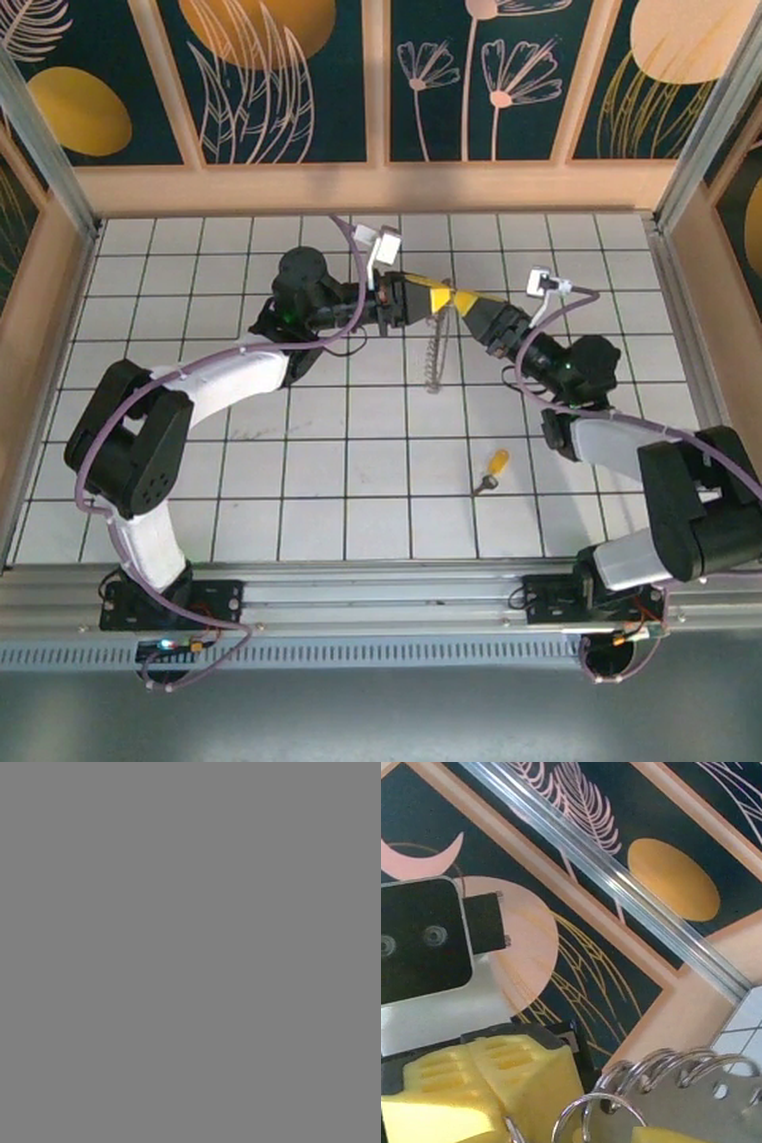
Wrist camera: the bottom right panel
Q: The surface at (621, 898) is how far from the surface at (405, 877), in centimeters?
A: 37.2
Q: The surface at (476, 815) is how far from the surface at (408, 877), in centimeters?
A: 16.3
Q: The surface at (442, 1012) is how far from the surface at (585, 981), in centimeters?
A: 68.0
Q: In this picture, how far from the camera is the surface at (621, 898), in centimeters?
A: 89.6
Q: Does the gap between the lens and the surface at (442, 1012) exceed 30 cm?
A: nope
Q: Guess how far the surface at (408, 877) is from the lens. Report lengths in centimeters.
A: 82.7
